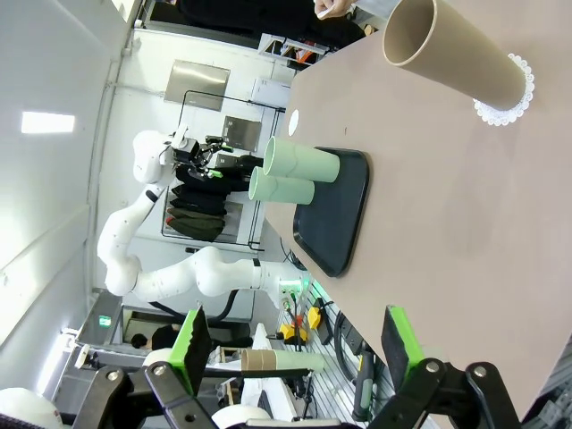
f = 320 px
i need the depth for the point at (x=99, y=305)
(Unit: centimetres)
Somewhere near 440.2 centimetres.
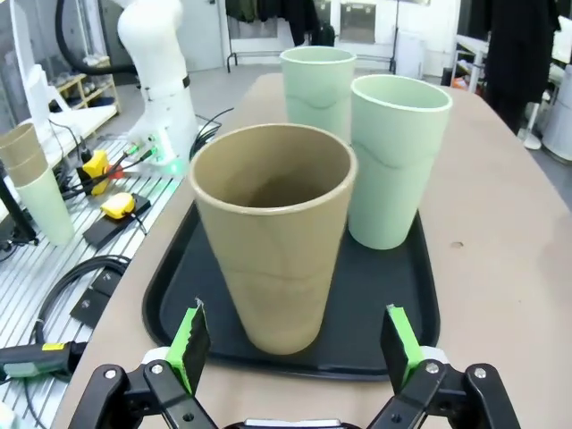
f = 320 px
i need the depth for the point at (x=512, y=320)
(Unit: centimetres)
Somewhere near 25.1 centimetres.
